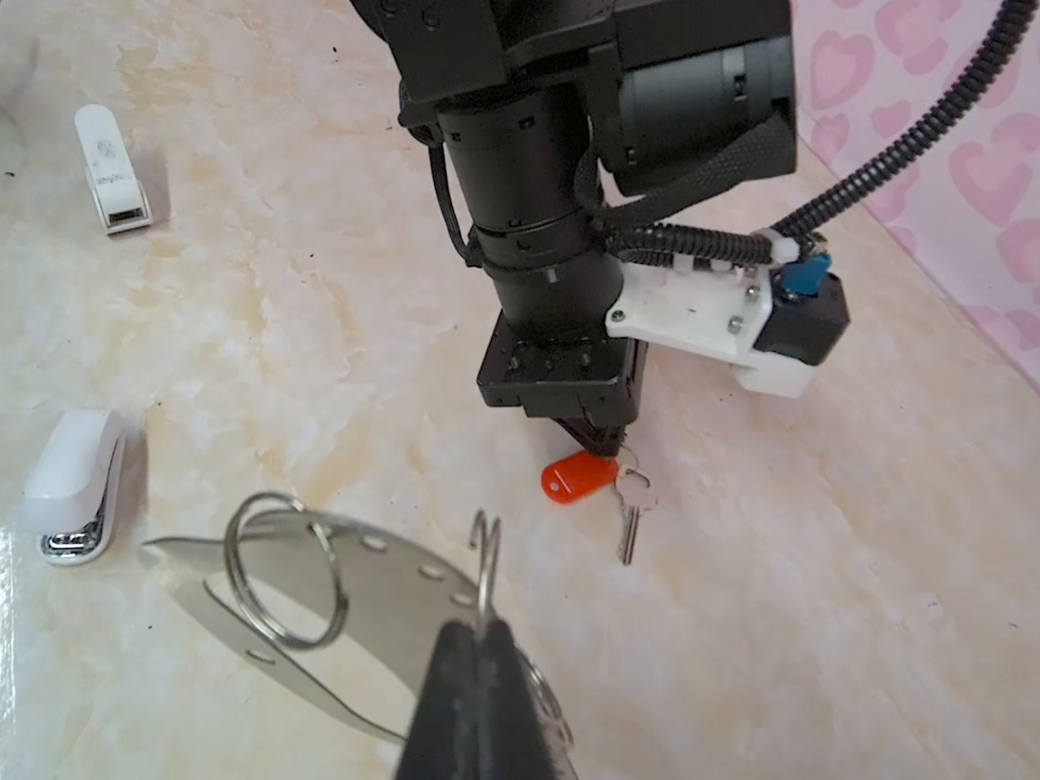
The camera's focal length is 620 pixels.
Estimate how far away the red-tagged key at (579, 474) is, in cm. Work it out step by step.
Actual size ≈ 4.4 cm
Edges: (543, 491), (614, 459)
Size in the image = √((614 − 543)² + (491 − 459)²) = 78 px
Depth = focal length × actual size ÷ size in the image = 620 × 4.4 ÷ 78 = 35.0 cm
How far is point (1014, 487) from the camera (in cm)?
40.6
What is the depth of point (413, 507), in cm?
31.7
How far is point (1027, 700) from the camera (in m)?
0.32
